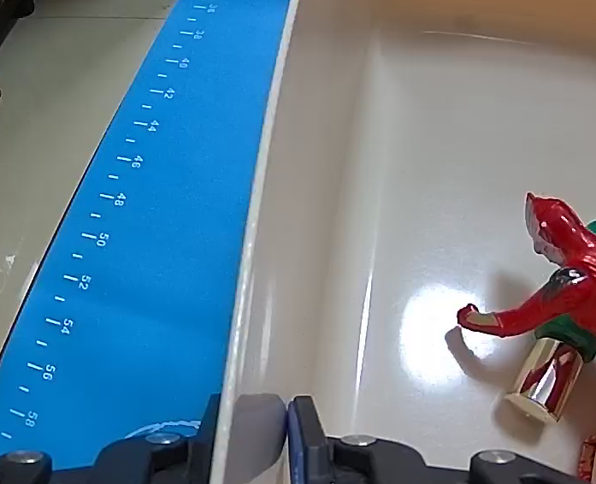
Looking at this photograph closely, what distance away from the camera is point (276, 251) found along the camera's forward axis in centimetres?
12.9

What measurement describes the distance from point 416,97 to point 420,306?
3.90 inches

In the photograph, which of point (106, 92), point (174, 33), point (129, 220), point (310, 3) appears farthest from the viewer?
point (106, 92)

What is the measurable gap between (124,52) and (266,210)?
0.880 metres

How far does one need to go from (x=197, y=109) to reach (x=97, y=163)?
5.0cm

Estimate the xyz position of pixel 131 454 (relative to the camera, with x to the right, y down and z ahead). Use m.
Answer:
(-0.025, 0.033, 0.092)

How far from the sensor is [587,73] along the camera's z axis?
0.905ft

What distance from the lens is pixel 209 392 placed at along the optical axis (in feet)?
0.720

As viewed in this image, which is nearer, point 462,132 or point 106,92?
point 462,132

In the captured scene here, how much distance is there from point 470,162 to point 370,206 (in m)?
0.049

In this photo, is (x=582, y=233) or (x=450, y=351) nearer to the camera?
(x=582, y=233)

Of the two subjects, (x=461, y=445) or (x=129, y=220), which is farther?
(x=129, y=220)

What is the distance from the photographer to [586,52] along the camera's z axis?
0.915 ft

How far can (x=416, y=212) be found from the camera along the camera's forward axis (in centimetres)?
24.6

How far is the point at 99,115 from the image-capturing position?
2.805 ft

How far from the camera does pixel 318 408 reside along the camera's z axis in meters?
0.201

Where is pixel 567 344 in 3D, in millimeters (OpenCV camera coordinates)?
(93, 34, 203)

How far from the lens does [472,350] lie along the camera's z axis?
0.718 feet

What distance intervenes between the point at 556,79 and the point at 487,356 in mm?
140

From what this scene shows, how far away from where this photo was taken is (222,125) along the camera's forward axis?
27.1 cm

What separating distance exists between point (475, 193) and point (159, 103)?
5.68 inches

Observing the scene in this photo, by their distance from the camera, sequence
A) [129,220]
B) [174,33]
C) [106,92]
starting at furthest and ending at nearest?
[106,92]
[174,33]
[129,220]

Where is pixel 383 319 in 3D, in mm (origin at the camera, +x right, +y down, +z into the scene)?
(31, 27, 225)
